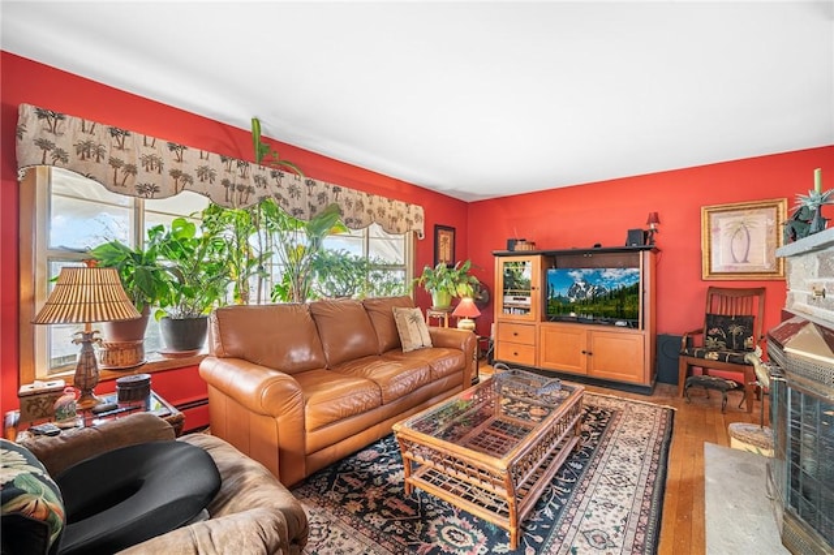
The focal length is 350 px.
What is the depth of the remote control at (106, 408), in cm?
176.1
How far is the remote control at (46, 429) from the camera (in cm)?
151.9
